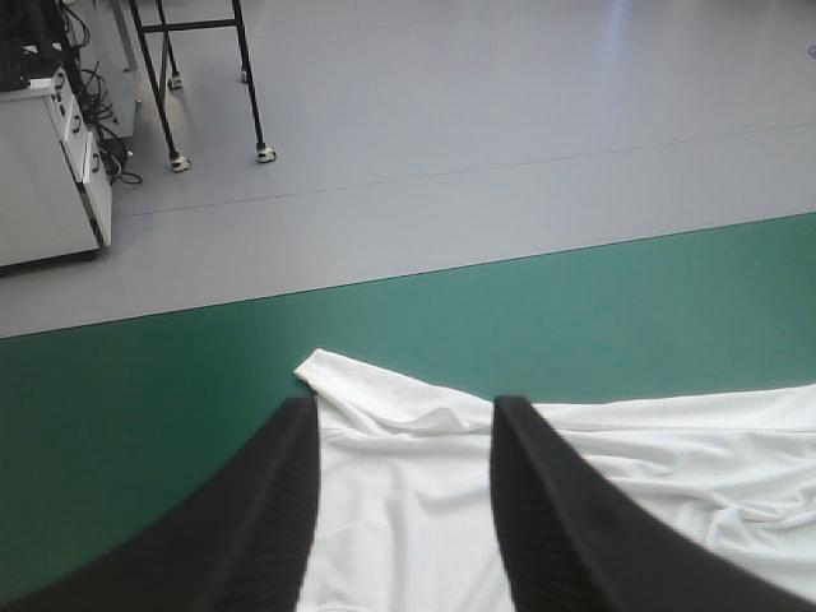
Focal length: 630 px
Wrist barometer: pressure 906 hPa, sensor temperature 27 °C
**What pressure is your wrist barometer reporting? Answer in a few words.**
906 hPa

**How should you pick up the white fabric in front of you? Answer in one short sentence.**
Pinch an edge or corner gently and lift slowly so it doesn't slip or bunch up.

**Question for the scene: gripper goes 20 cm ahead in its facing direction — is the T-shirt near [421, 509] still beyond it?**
yep

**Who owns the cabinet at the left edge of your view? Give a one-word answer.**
Unknown

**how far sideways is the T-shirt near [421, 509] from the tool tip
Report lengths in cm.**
right 1.6 cm

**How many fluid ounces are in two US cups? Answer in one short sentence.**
Two US cups hold 16 US fluid ounces.

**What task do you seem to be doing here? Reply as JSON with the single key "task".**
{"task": "handling or folding a piece of cloth on a table"}

